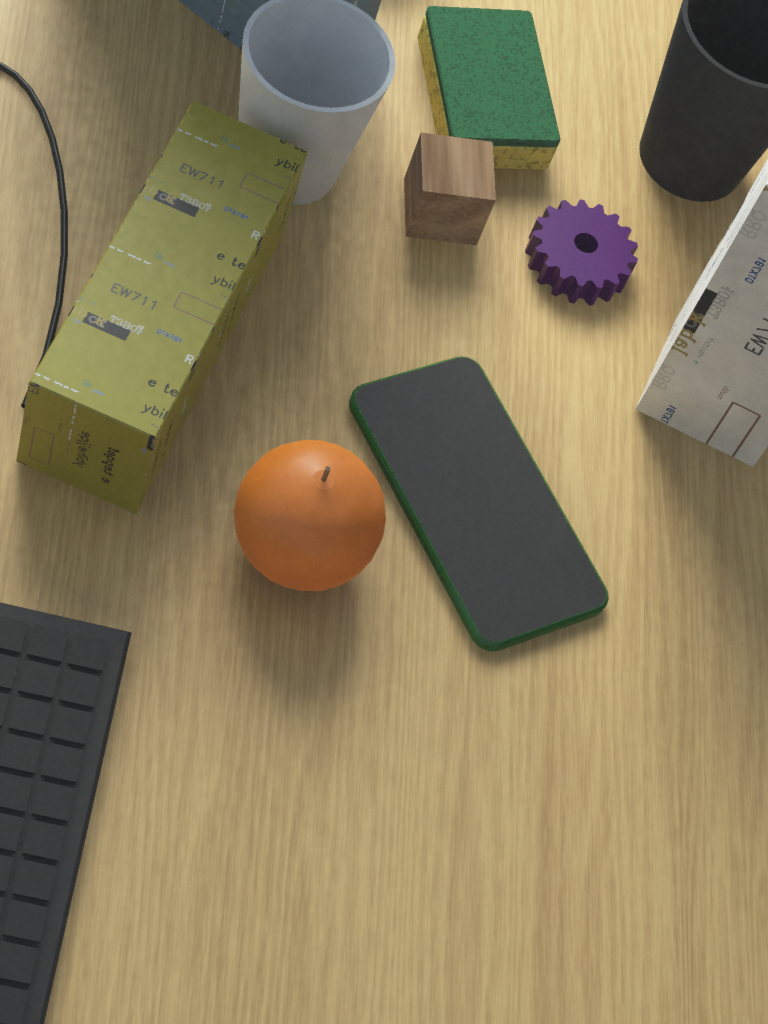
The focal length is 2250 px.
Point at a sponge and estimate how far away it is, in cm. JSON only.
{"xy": [489, 82], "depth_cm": 125.9}
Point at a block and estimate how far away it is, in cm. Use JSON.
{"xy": [449, 189], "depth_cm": 119.5}
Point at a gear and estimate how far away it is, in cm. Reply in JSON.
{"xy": [581, 252], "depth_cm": 122.4}
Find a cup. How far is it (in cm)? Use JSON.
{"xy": [314, 72], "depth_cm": 121.2}
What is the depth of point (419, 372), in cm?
117.0
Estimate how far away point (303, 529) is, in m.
1.046
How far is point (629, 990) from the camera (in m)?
1.030
